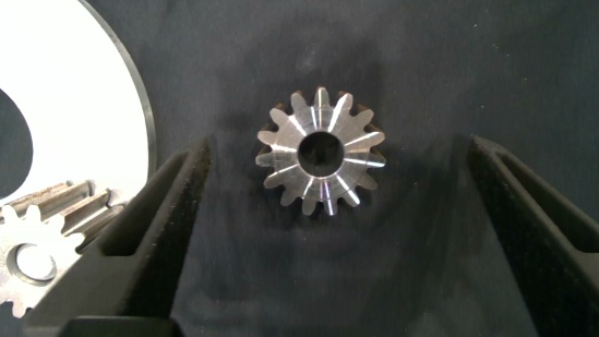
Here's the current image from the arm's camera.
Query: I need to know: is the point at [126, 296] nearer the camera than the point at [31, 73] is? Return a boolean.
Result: True
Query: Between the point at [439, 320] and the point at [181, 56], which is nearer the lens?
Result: The point at [181, 56]
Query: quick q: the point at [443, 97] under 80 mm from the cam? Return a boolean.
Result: False
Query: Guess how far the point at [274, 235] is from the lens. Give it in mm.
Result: 147 mm
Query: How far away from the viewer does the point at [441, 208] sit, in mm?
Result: 142 mm
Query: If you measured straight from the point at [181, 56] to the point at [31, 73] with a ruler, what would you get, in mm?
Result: 54 mm
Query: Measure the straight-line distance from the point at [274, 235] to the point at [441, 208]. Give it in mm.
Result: 69 mm
